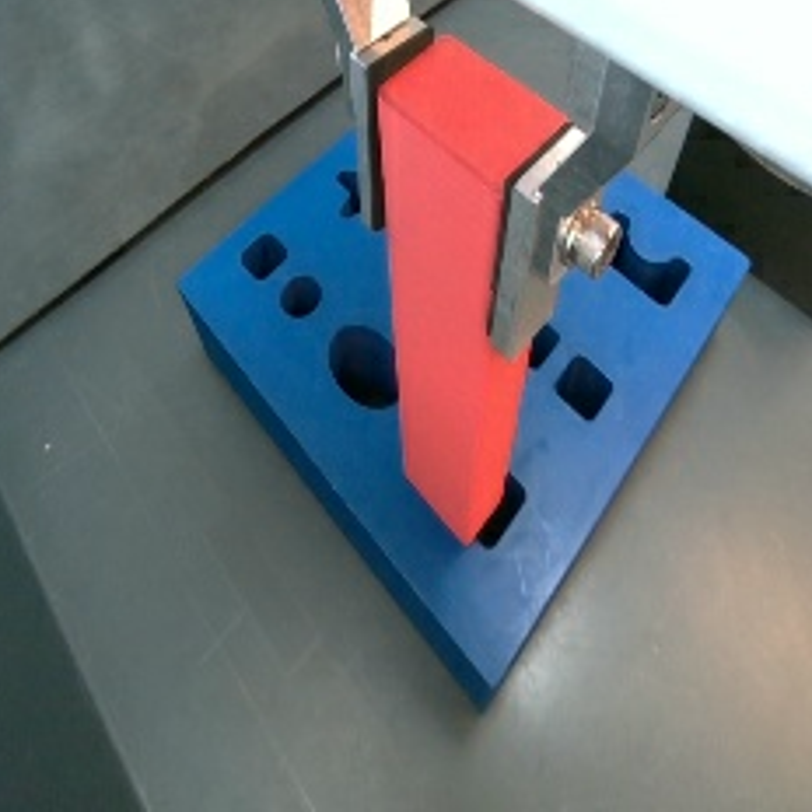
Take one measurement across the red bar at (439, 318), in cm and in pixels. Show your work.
Actual size ≈ 14.2 cm
Edges: (414, 483), (481, 58)
Size in the image = √((481 − 414)² + (483 − 58)²) = 430 px
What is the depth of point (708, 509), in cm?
29.5
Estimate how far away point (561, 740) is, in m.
0.250
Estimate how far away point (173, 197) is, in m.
0.395
